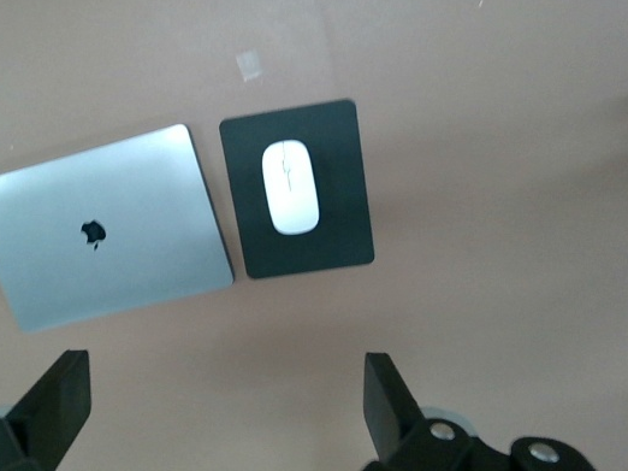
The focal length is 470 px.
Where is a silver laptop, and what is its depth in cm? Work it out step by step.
Pixel: (107, 229)
Edge pixels: (75, 154), (119, 310)
Size in pixels = √((119 - 75)² + (310 - 154)²) = 162 px
Physical size ≈ 21.1 cm
Distance = focal length × physical size / size in pixels = 470 × 21.1 / 162 = 61.2 cm
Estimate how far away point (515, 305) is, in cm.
59.0
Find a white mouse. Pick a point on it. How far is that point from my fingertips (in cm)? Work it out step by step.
Where the fingertips would meet: at (228, 363), depth ≈ 16.4 cm
White mouse: at (286, 166), depth ≈ 56.5 cm
Ahead = object depth - fingertip depth = 56.5 - 16.4 = 40.1 cm
Right of the fingertips ≈ 4.6 cm
Down from the fingertips ≈ -8.7 cm
Total distance = √(ahead² + right² + down²) = √(40.1² + 4.6² + (-8.7)²) = 41.3 cm
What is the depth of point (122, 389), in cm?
65.4
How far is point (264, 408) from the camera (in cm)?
64.7
